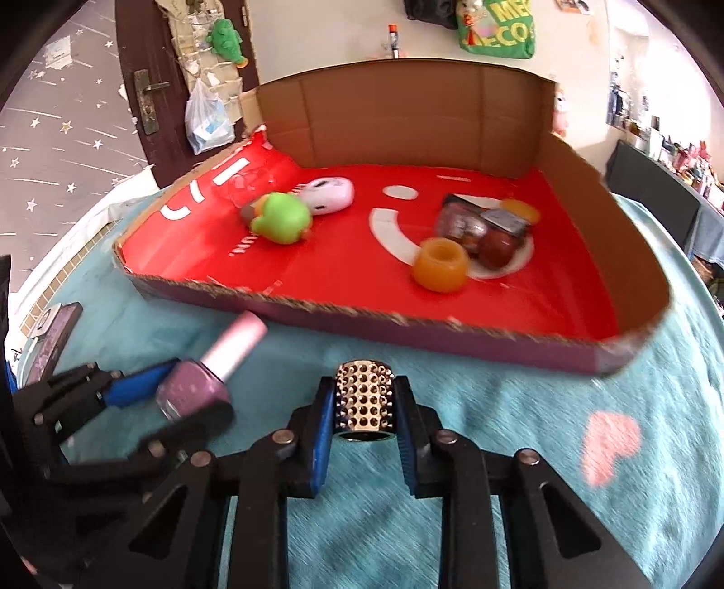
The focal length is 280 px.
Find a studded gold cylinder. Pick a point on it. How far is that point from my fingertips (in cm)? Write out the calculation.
Where the fingertips would meet: at (365, 391), depth ≈ 12.9 cm
Studded gold cylinder: at (363, 395), depth ≈ 10.4 cm
Forward = object depth − fingertip depth = 10.4 − 12.9 = -2.5 cm
Right of the fingertips ≈ -0.1 cm
Down from the fingertips ≈ -0.5 cm
Straight-line distance = √(forward² + right² + down²) = √((-2.5)² + (-0.1)² + (-0.5)²) = 2.6 cm
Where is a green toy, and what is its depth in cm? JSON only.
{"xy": [285, 219], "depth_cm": 19.2}
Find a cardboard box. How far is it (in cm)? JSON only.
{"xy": [478, 121], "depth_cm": 23.1}
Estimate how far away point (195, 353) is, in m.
0.154
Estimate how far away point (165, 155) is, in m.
0.658
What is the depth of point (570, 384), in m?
0.116
